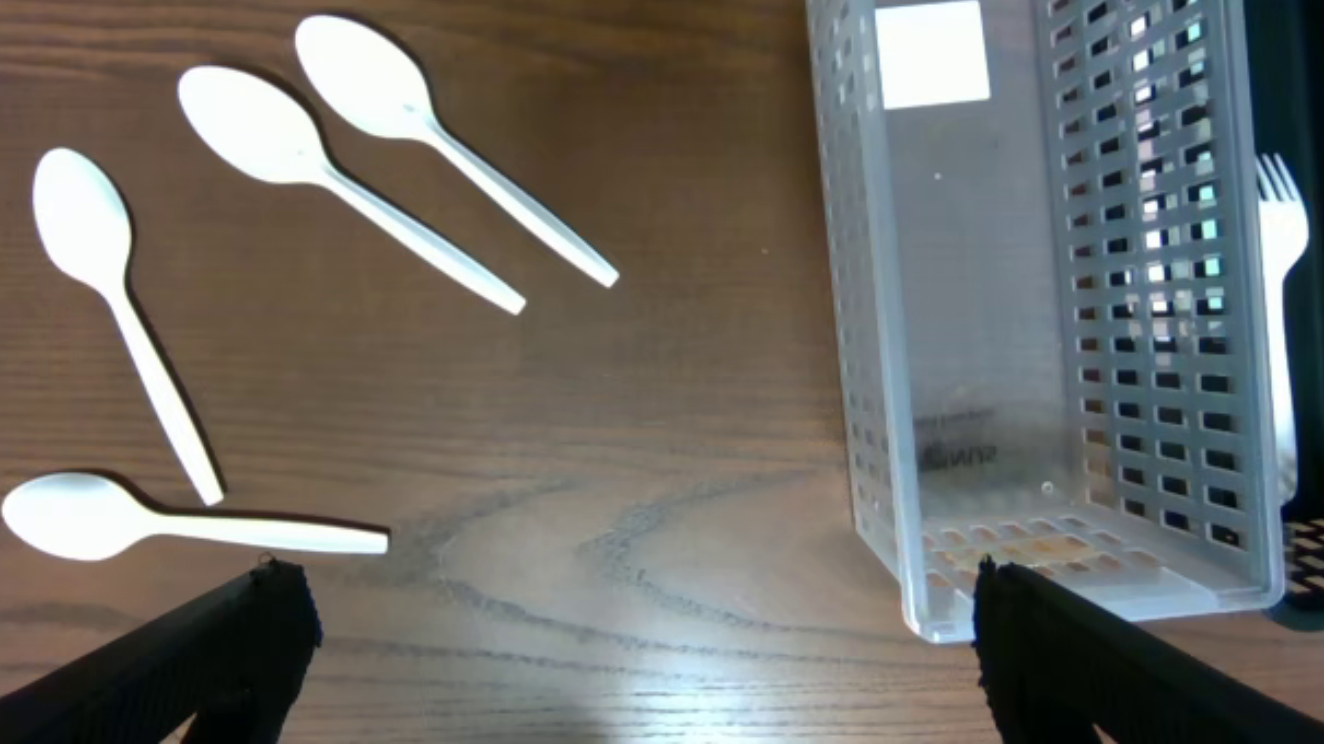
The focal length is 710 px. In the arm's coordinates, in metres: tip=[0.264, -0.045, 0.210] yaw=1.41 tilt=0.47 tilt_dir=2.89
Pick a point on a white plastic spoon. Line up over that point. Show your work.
White plastic spoon: at (77, 206)
Where the gripper would land: (609, 430)
Offset right in the picture ≈ -0.232 m
Offset up in the picture ≈ 0.096 m
Picture right, in the arm's axes = (cos(yaw), sin(yaw)) = (cos(1.41), sin(1.41)) = (0.160, 0.987)
Picture up, in the arm's axes = (-sin(yaw), cos(yaw)) = (-0.987, 0.160)
Move = offset right × picture right + offset up × picture up = -0.232 × (0.160, 0.987) + 0.096 × (-0.987, 0.160) = (-0.132, -0.214) m
New position = tip + move = (0.264, -0.045) + (-0.132, -0.214) = (0.132, -0.259) m
Length of the move = √((-0.132)² + (-0.214)²) = 0.251 m
Already lined up (within 0.02 m)? 0.251 ≥ 0.02, so no
